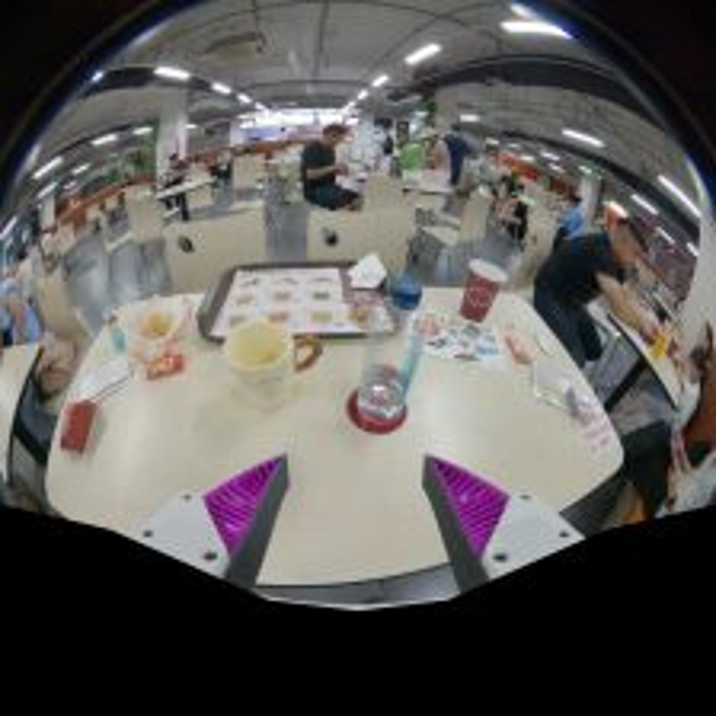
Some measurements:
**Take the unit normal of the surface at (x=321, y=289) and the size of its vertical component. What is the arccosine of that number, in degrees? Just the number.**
1

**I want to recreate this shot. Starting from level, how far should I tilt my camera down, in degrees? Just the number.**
45

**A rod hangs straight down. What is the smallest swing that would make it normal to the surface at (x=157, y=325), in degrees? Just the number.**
11

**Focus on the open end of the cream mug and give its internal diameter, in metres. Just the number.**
0.086

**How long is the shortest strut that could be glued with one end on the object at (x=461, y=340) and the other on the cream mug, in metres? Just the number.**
0.230

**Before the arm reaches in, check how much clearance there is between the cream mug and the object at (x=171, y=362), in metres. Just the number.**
0.131

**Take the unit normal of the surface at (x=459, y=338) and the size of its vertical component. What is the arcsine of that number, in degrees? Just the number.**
89

